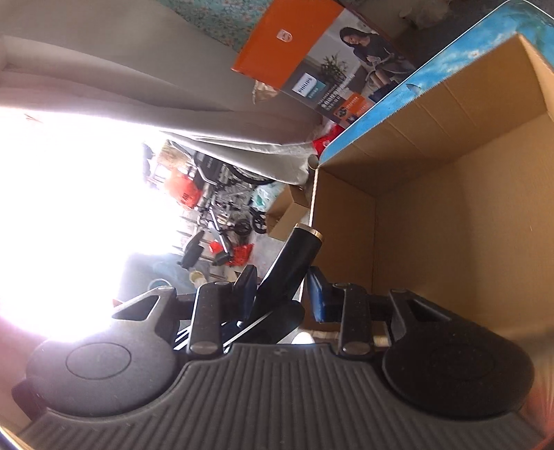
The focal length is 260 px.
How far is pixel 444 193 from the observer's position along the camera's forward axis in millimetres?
281

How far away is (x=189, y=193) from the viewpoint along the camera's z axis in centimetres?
198.6

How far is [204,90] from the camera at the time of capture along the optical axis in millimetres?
1233

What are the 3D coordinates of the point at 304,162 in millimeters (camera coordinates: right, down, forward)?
(143, -299, 1539)

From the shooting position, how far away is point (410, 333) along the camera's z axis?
0.06 m

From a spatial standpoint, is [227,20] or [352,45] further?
[227,20]

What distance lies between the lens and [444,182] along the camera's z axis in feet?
0.93

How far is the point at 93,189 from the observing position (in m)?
1.94

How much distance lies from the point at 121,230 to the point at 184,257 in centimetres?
77.9

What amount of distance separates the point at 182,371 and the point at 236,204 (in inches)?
77.57

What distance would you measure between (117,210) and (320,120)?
1930 mm

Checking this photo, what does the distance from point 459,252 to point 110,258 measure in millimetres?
2445

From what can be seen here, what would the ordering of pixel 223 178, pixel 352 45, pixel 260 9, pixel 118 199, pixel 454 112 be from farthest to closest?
pixel 118 199 > pixel 223 178 > pixel 260 9 > pixel 352 45 > pixel 454 112

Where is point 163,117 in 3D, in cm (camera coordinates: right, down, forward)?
(-60.3, -48.6, 117.8)

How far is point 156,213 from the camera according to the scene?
2.28 m

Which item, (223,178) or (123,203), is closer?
(223,178)

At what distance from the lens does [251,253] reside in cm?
208.4

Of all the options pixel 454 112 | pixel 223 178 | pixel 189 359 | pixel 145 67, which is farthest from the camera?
pixel 223 178

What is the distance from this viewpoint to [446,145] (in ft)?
0.82

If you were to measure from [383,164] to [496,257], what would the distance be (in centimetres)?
18.1

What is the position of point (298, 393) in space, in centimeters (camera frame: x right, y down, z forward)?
(0.4, 3.8, 4.5)

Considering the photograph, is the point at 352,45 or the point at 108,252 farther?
the point at 108,252

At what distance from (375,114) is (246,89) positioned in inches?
43.72
